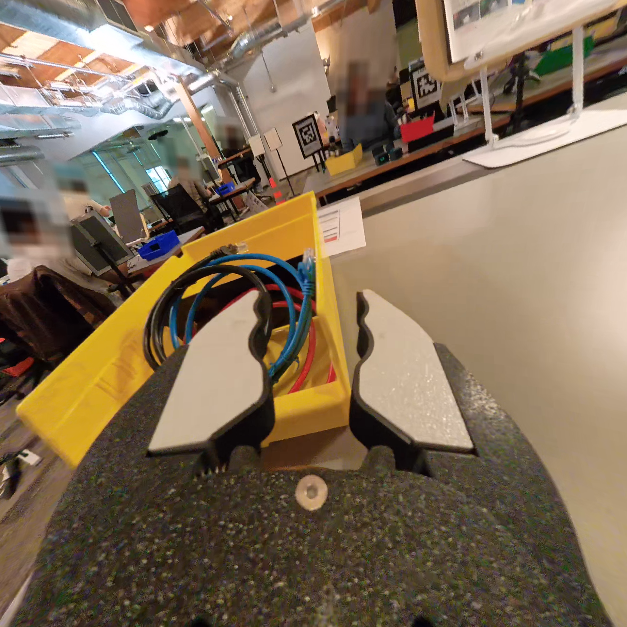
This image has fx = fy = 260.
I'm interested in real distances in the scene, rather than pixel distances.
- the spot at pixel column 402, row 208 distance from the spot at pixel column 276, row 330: 34.4 cm
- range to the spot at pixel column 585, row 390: 15.5 cm
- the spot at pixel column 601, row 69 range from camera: 127.7 cm
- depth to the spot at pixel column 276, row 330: 30.2 cm
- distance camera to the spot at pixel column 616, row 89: 136.6 cm
